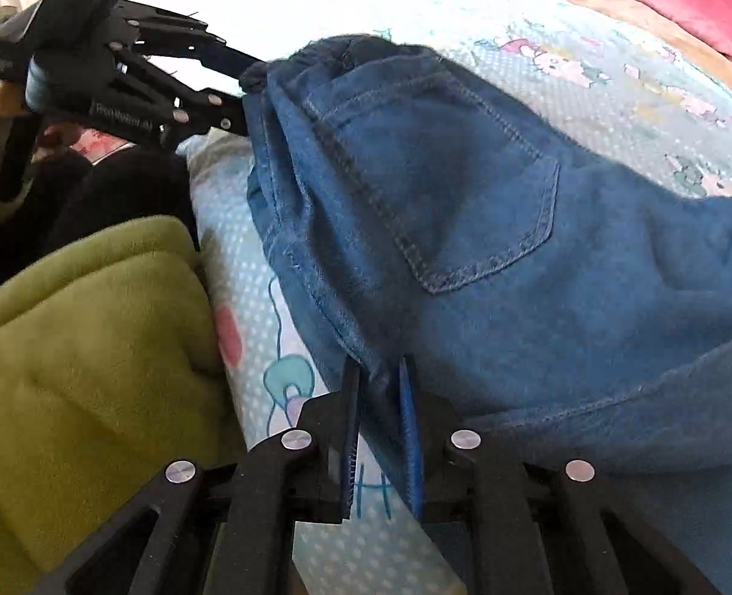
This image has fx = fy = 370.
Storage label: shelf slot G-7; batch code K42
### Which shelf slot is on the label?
Slot G-7

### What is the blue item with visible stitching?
A pair of denim pants

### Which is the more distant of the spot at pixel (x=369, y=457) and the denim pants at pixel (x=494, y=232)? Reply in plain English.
The more distant is the denim pants at pixel (x=494, y=232).

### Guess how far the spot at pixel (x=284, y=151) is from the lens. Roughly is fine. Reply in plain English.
It's about 154 mm away.

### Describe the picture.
Two black grippers hold blue denim pants lying on a pale, cartoon-patterned fabric surface, with a fuzzy olive-green cloth at the left.

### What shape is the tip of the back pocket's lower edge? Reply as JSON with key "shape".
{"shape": "pointed"}

